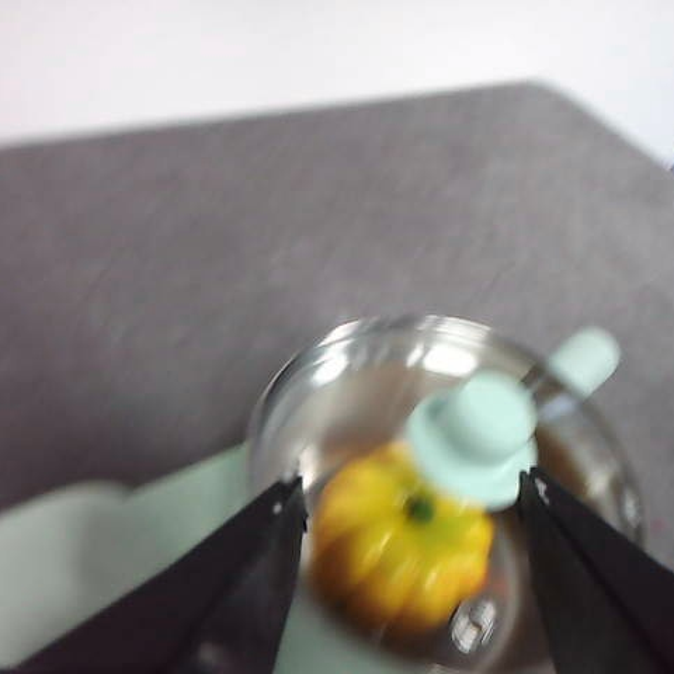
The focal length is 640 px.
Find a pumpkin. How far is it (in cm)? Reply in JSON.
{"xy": [400, 551], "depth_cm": 26.0}
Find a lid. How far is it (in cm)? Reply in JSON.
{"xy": [469, 431], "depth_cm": 21.8}
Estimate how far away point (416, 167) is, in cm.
66.1
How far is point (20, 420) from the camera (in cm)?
36.3
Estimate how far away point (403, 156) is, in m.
0.667
